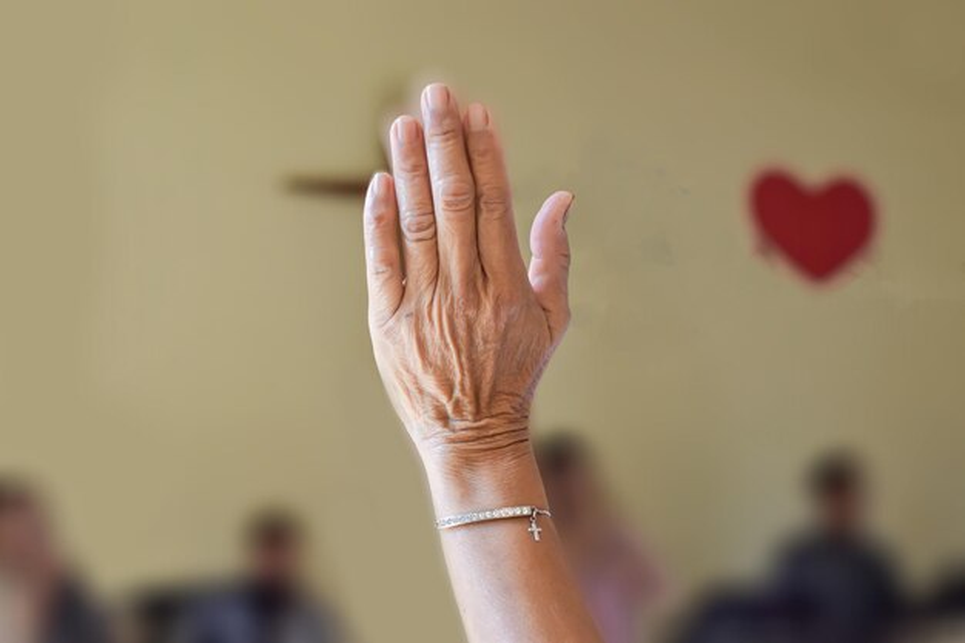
**Question:** What's the distance to the silver bracelet from the camera position? Tell me briefly.
**Answer:** The camera is 76.5 centimetres from the silver bracelet.

